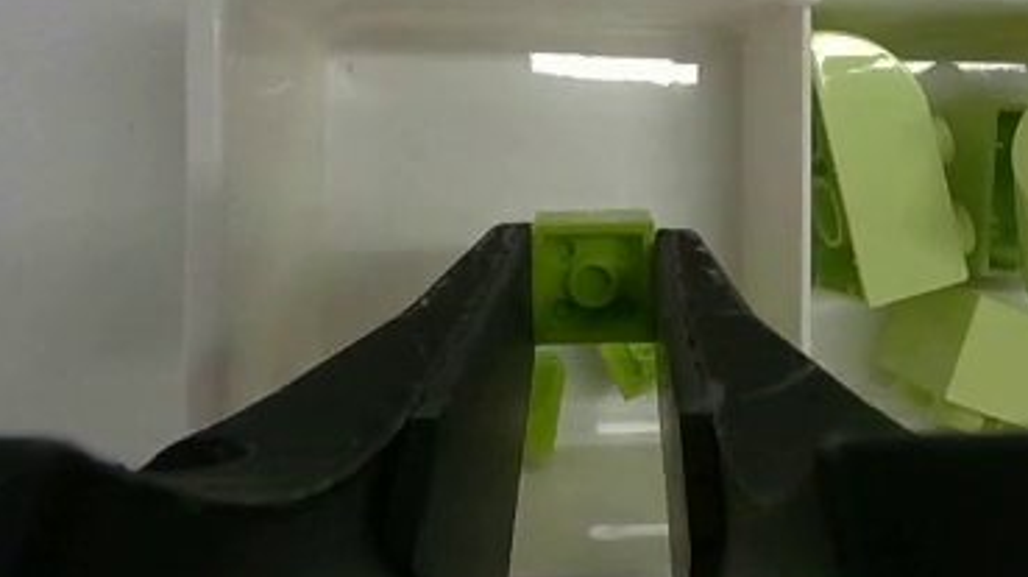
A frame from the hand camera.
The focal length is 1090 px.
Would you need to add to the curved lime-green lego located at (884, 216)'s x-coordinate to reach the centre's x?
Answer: no
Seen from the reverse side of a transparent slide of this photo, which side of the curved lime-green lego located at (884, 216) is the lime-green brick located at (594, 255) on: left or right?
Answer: right
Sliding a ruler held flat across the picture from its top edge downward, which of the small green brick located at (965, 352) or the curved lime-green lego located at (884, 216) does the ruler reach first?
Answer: the curved lime-green lego
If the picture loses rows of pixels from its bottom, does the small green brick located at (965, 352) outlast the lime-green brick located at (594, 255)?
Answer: no
